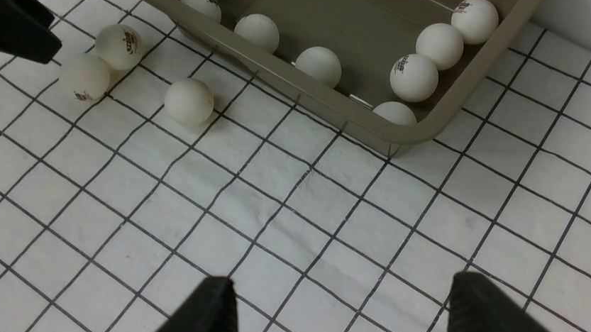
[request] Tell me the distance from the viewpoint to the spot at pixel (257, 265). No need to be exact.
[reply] 49 centimeters from the camera.
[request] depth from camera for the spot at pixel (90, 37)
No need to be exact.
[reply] The spot at pixel (90, 37) sits about 62 centimeters away.
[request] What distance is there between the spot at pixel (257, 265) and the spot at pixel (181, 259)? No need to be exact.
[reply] Close to 6 centimeters.
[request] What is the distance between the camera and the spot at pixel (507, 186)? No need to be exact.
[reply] Around 51 centimeters.
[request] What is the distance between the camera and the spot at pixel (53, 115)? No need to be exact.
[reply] It's 58 centimeters away.
